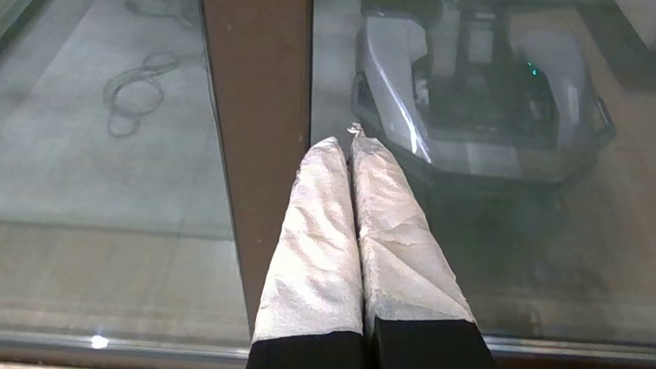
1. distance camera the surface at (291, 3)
215 millimetres
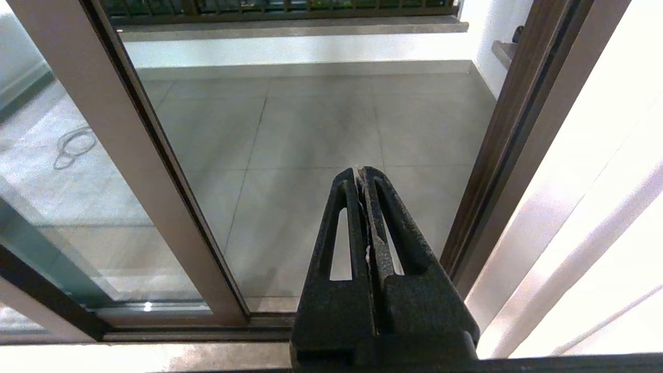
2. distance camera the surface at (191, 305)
1036 millimetres
